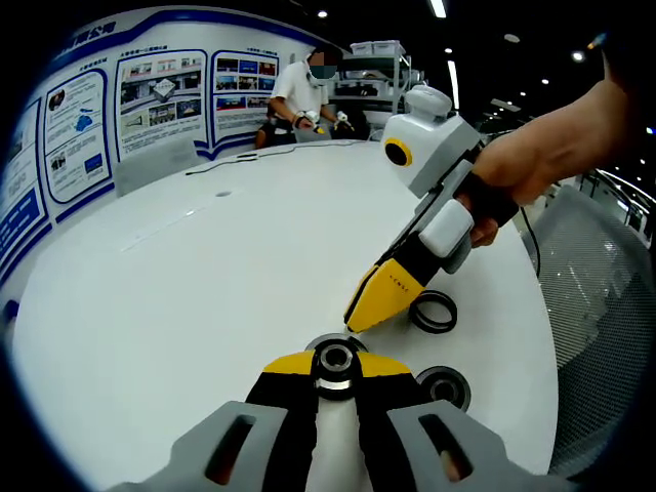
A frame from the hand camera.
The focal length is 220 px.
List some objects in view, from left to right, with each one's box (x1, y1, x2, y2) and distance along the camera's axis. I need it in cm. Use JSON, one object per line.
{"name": "white storage bin", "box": [361, 79, 388, 97], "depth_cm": 191.8}
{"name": "black ring", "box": [409, 290, 457, 334], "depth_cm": 16.5}
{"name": "black ring", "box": [416, 366, 471, 411], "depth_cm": 10.4}

